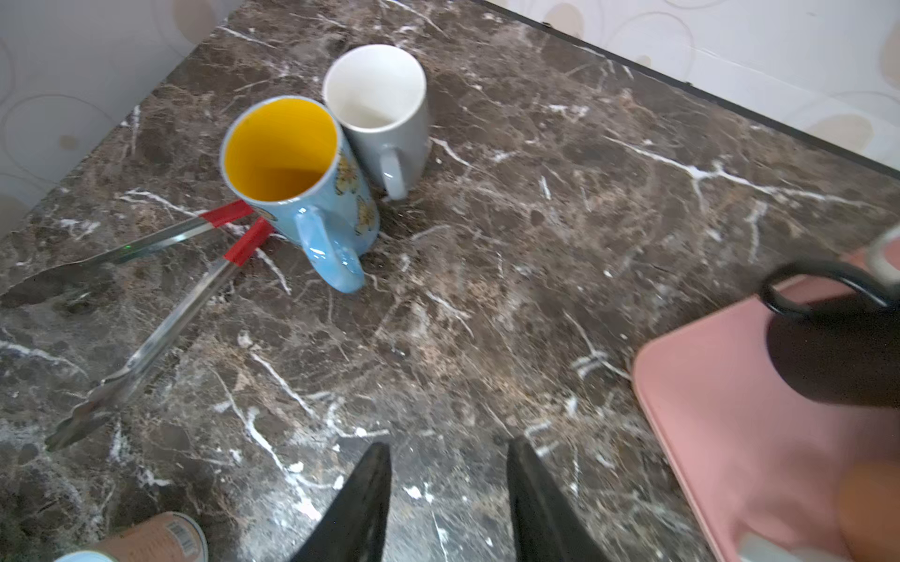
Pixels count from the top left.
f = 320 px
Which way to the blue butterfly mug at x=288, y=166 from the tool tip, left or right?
left

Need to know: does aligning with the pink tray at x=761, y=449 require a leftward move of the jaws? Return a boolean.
false

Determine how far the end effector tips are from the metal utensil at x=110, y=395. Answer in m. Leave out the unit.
0.335

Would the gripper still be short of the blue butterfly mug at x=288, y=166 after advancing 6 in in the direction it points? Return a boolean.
true

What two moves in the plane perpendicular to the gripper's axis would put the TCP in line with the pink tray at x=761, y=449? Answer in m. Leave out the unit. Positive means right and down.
[0.257, 0.145]

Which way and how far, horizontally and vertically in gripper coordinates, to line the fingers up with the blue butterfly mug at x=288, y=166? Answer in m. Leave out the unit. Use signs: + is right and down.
[-0.131, -0.047]

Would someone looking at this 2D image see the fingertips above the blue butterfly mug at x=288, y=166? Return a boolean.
false

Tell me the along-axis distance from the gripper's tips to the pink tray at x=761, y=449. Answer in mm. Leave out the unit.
106

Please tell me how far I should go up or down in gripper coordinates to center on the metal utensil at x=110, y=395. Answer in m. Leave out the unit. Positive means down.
0.114

